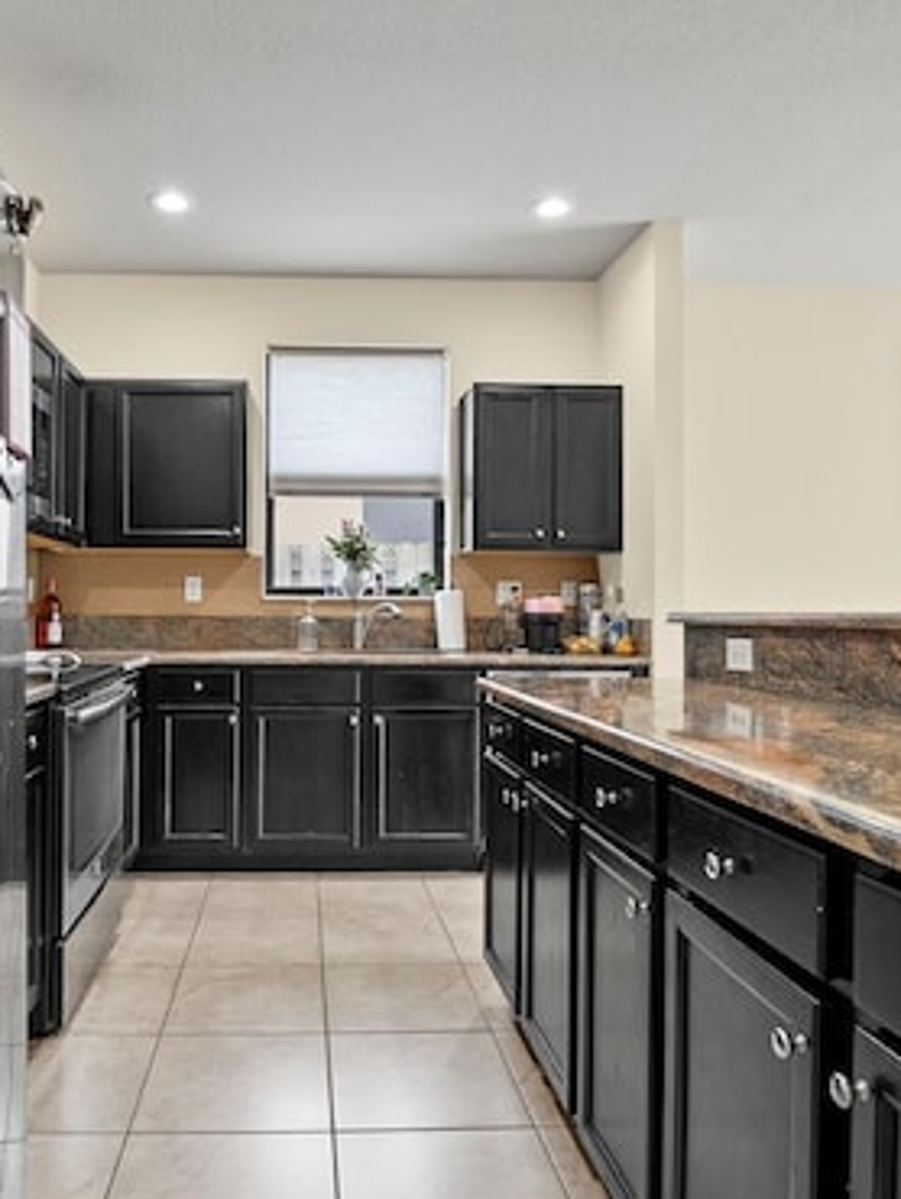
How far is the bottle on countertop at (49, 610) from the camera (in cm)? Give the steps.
Edge pixels: (47, 581), (49, 649)
Physical size ~ 32.7 cm
Apparent size = sqrt((49 - 47)**2 + (649 - 581)**2) = 68 px
Focal length ~ 990 px
Depth = focal length * physical size / apparent size = 990 * 32.7 / 68 = 476.1 cm
